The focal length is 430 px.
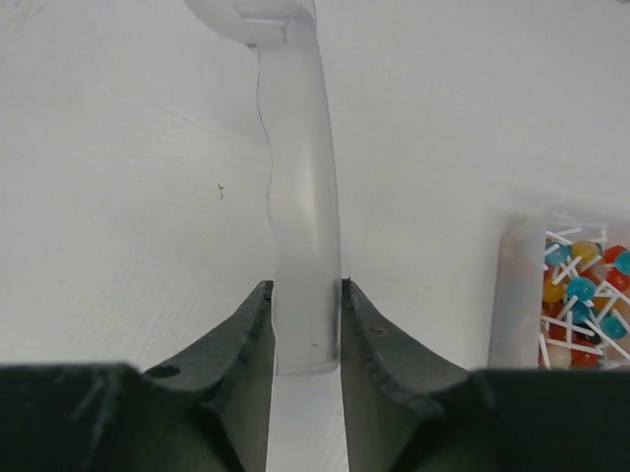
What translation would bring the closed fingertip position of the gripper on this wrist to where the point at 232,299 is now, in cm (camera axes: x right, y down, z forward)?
(-5.2, 2.3, 13.4)

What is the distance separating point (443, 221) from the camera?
299mm

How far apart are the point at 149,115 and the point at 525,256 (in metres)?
0.28

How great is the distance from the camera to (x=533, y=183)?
1.005ft

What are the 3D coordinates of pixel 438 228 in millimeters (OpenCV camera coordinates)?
(86, -5, 298)

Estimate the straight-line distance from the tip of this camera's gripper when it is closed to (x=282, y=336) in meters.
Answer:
0.03

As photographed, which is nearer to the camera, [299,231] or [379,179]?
[299,231]

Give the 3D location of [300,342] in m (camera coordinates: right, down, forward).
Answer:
(-0.004, 0.033, 0.129)

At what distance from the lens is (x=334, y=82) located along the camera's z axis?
328 millimetres

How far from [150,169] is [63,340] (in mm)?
130

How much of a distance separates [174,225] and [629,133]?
13.38 inches

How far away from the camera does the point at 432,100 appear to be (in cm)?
32.4

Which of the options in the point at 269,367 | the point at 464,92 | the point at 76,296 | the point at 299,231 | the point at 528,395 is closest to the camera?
the point at 528,395

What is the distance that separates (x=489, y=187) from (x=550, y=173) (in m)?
0.05

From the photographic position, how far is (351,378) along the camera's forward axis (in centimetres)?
9.9

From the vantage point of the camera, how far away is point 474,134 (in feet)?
1.04

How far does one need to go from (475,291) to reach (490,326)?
0.97 inches

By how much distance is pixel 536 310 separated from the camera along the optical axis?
23.4cm

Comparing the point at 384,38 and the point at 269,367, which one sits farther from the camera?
the point at 384,38

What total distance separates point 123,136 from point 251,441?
0.948 feet

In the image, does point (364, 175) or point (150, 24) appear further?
point (150, 24)

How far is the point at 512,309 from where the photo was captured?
0.26 meters

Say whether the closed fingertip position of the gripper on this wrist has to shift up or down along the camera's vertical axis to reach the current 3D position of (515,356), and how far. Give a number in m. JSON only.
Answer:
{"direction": "down", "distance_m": 0.051}

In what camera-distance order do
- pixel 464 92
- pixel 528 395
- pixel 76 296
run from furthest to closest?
pixel 464 92 > pixel 76 296 > pixel 528 395

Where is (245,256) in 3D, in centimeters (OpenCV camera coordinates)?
(-4.8, 1.4, 29.1)

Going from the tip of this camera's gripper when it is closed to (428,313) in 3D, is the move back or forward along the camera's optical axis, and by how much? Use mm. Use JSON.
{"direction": "forward", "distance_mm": 133}

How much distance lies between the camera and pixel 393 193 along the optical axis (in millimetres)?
305
